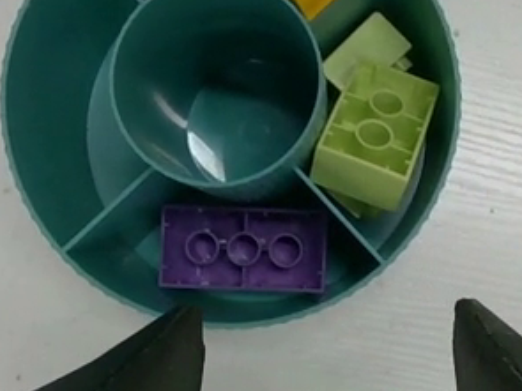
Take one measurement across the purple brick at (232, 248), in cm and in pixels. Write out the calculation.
Physical span ≈ 6.3 cm
Opposite edges: (161, 246), (325, 252)
Span in the image = √((325 - 161)² + (252 - 246)²) = 164 px
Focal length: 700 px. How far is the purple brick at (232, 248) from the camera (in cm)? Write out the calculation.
Depth = focal length × physical span / span in the image = 700 × 6.3 / 164 = 26.9 cm
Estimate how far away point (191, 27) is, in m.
0.230
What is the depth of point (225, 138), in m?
0.293
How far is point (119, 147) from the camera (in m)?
0.294
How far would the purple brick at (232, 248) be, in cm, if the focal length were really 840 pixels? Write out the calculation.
Depth = focal length × physical span / span in the image = 840 × 6.3 / 164 = 32.3 cm
